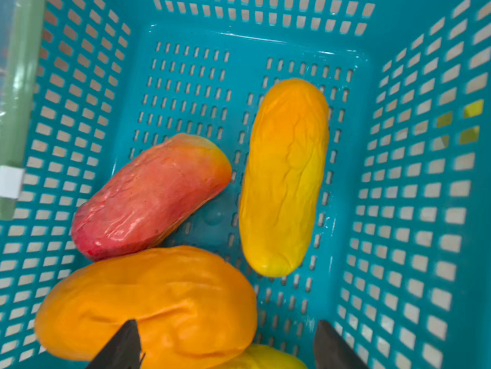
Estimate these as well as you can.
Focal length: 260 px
jaw tip to the orange mango @ (149, 310) distance = 2.4 inches
